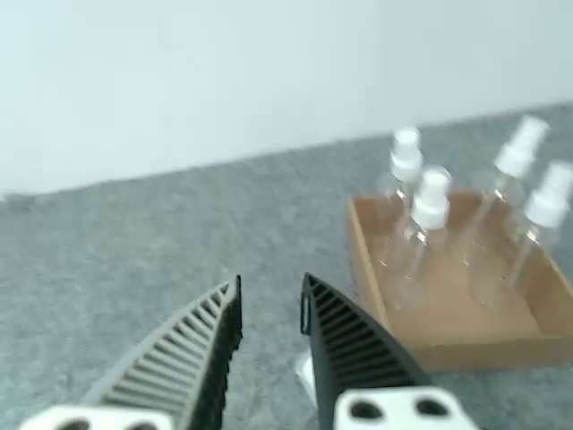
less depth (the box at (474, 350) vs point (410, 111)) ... the box at (474, 350)
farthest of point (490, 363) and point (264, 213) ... point (264, 213)
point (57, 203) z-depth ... 41.5 cm
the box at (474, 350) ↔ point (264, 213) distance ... 21.2 cm
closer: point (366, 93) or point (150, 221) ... point (150, 221)
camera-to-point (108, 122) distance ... 43.1 cm
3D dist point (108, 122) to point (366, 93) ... 29.0 cm
